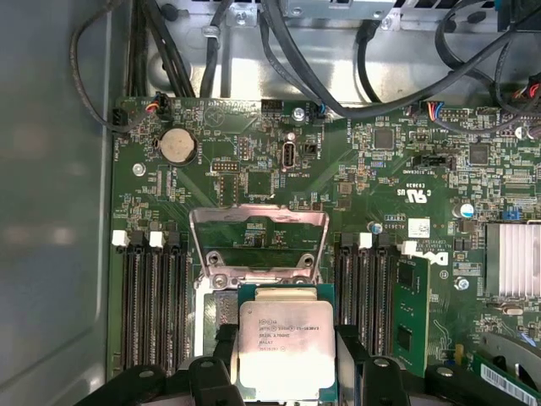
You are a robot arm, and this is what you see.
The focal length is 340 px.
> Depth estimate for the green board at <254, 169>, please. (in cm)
20
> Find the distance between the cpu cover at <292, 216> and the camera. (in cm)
20
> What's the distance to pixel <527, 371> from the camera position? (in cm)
15
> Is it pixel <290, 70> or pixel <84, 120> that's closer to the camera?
pixel <84, 120>
